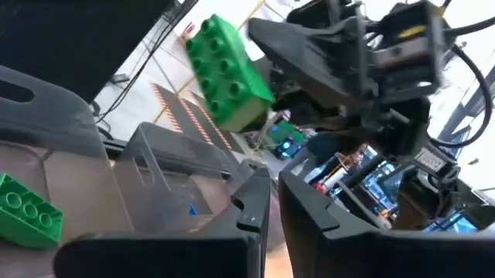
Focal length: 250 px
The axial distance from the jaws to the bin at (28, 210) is 7.6 centimeters.
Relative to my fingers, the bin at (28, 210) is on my left.
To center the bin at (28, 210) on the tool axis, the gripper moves 19.4 centimeters to the left and 6.9 centimeters down.
